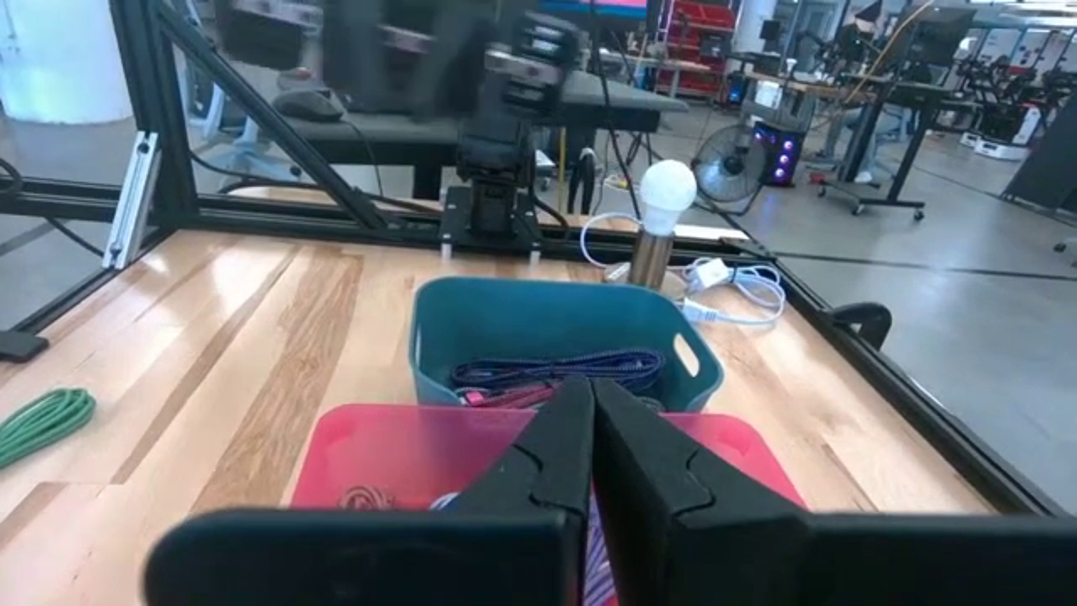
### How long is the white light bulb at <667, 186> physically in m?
Approximately 0.075 metres.

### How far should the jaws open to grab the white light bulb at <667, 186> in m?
Approximately 0.052 metres.

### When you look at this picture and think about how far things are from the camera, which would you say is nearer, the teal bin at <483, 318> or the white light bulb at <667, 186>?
The teal bin.

